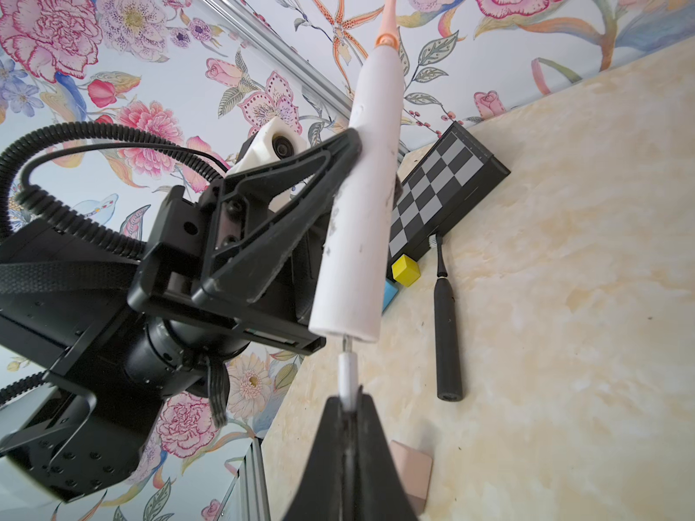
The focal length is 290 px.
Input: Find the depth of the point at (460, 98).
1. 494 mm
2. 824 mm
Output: 1
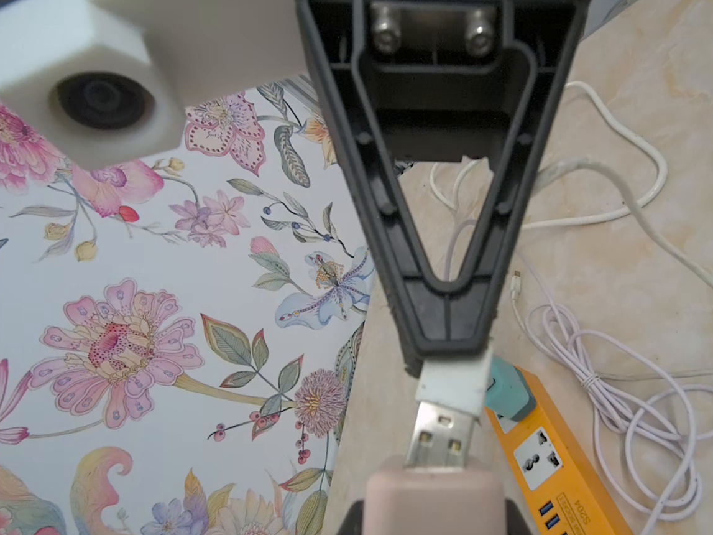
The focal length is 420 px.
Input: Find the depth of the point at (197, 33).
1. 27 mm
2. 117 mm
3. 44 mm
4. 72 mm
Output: 2
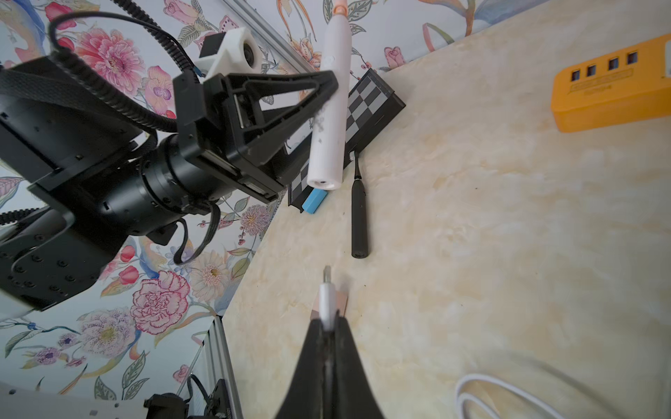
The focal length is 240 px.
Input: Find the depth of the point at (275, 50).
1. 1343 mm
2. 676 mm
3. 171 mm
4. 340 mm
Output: 2
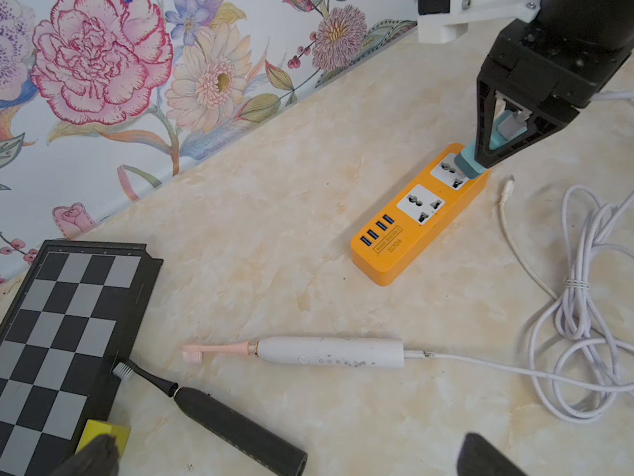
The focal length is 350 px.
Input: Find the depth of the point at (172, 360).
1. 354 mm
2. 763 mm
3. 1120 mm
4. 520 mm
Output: 1
